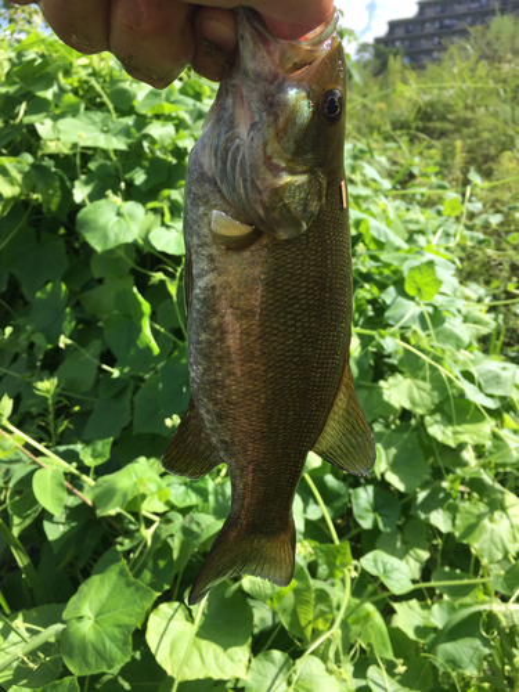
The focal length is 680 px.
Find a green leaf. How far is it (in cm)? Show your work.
Pixel: (104, 620)
Endpoints: (75, 674), (129, 572)
Apparent span = √((129 − 75)² + (674 − 572)²) = 115 px
Physical span ≈ 8.0 cm
Depth = focal length × physical span ÷ apparent span = 680 × 8.0 ÷ 115 = 47.3 cm
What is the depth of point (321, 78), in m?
0.319
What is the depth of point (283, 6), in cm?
30.1
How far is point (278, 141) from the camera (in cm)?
32.4
